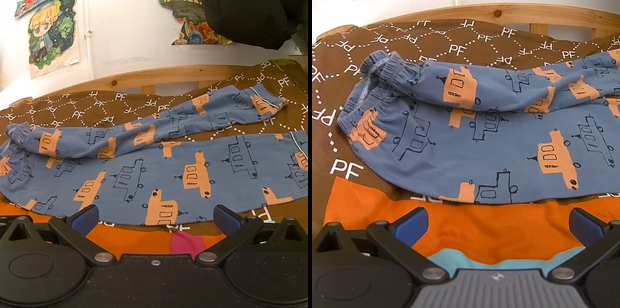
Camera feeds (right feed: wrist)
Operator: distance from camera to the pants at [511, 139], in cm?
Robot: roughly 28.3 cm
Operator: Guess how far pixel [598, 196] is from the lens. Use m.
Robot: roughly 0.203 m
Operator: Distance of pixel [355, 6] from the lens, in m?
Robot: roughly 0.468 m
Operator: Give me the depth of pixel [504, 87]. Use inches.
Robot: roughly 12.2 in
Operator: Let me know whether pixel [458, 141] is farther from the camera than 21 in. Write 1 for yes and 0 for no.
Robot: 0
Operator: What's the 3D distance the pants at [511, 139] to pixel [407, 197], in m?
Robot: roughly 0.150 m
